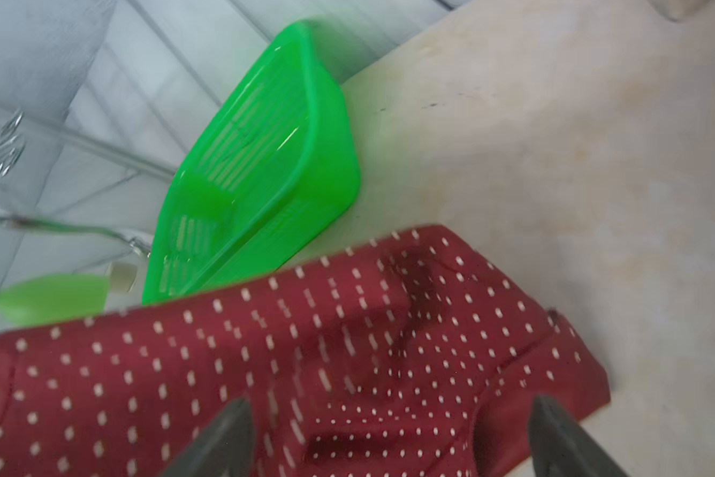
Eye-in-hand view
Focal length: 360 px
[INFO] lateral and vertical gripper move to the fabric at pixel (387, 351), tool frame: left: 0.5 centimeters / down: 5.7 centimeters
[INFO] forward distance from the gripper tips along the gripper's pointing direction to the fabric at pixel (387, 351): 6.3 centimeters
